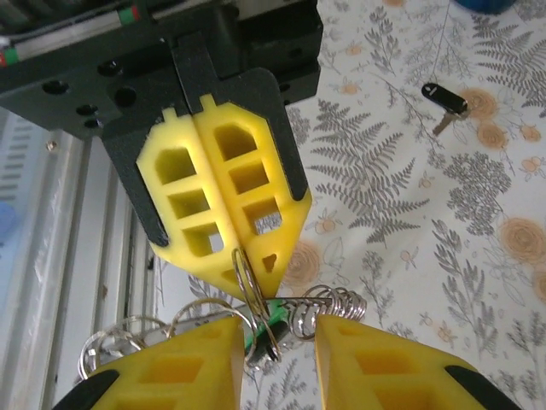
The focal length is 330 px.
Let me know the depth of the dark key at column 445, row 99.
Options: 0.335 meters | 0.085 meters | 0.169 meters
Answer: 0.335 meters
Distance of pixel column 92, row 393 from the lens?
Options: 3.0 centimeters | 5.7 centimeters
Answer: 5.7 centimeters
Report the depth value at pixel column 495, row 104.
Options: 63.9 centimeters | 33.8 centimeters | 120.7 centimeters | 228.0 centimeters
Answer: 33.8 centimeters
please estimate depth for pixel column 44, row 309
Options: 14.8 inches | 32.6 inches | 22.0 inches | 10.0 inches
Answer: 10.0 inches
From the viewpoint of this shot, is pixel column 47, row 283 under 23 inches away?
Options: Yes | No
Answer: Yes
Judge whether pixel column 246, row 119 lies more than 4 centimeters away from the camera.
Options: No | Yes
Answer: Yes
